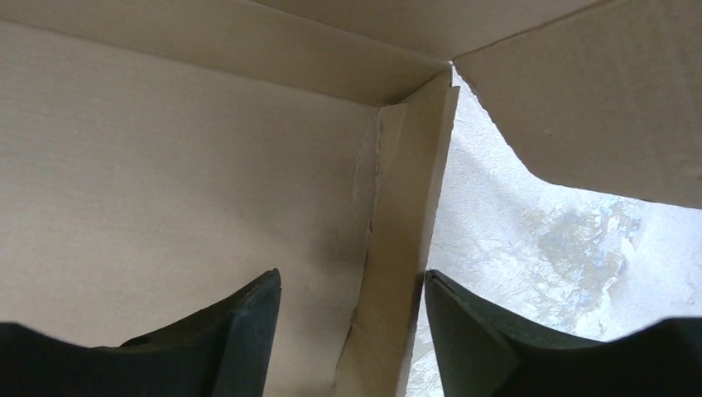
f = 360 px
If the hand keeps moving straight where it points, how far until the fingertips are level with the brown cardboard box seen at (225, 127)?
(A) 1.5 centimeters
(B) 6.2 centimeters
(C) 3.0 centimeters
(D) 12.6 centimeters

(B) 6.2 centimeters

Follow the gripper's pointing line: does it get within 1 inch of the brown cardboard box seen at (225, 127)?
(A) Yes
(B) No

(B) No

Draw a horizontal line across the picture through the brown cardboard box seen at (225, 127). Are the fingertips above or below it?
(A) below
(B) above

(A) below

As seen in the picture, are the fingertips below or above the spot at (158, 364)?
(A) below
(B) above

(B) above

